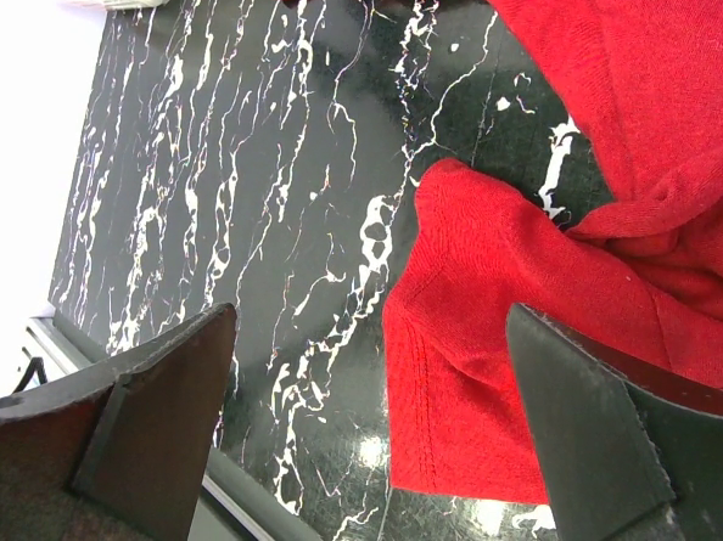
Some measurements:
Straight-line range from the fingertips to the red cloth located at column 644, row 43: 136 mm.
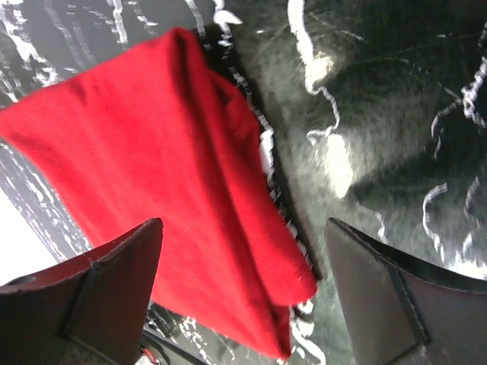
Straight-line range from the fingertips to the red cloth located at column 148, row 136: 84 mm.
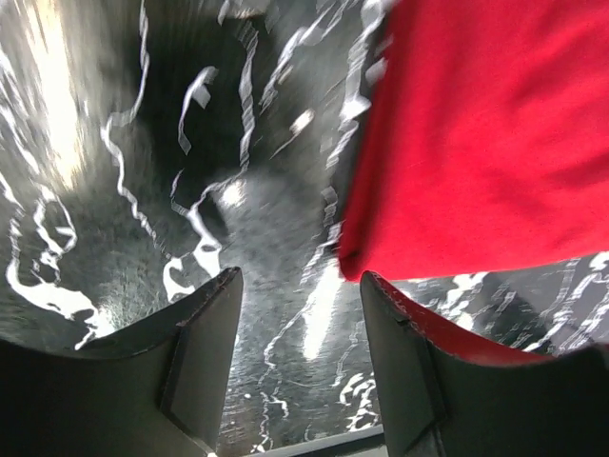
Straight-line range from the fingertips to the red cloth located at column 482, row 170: 89 mm.
